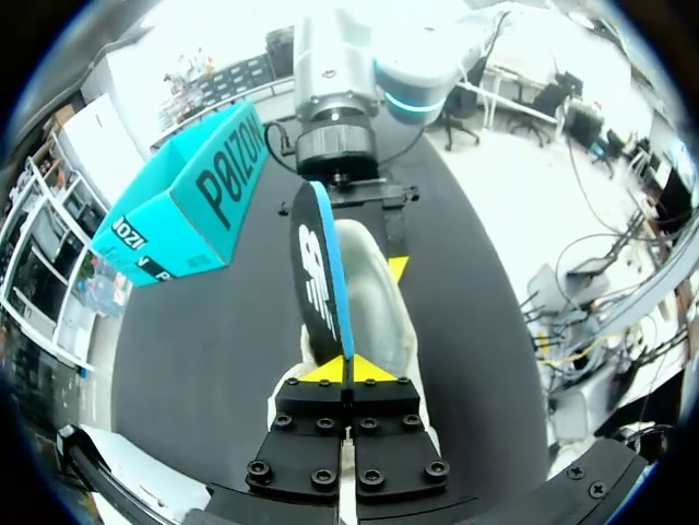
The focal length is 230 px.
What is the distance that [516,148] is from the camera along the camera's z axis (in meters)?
1.754

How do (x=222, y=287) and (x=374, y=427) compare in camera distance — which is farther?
(x=222, y=287)

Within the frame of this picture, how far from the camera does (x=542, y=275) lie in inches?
28.52

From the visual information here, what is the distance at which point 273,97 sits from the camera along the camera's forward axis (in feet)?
7.062

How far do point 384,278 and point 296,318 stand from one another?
133 millimetres

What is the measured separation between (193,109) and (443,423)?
3.347 m

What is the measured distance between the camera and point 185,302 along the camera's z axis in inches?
11.83

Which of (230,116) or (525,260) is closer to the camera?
(230,116)

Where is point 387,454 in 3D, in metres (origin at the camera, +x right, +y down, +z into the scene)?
(0.011, 0.059, 0.056)

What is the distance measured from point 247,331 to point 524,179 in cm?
220.3

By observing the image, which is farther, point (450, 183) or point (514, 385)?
point (450, 183)

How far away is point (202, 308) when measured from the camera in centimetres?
28.9

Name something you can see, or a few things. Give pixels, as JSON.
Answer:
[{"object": "insole", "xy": [319, 275]}, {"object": "shoe", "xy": [377, 312]}]

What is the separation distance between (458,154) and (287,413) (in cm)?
217.8

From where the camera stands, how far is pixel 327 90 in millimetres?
174

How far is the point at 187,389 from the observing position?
0.221 metres

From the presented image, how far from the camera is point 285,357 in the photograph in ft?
0.784

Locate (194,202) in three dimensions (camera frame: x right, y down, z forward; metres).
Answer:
(-0.210, -0.089, 0.249)
